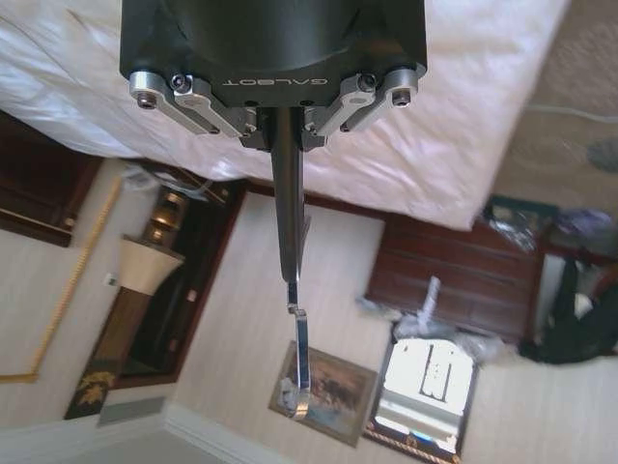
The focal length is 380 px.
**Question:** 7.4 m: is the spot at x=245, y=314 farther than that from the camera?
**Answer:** no

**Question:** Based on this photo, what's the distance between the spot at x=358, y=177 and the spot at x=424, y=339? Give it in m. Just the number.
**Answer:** 1.92

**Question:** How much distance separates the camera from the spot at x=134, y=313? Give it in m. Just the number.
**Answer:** 2.94

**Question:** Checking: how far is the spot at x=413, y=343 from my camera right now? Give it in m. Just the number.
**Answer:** 2.98

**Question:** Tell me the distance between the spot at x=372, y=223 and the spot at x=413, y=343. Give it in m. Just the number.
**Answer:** 1.17

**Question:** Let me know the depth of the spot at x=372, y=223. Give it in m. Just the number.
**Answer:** 3.63

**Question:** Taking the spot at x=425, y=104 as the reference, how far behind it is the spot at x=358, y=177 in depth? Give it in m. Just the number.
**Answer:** 0.53

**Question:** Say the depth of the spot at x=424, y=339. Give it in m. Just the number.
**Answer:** 2.84

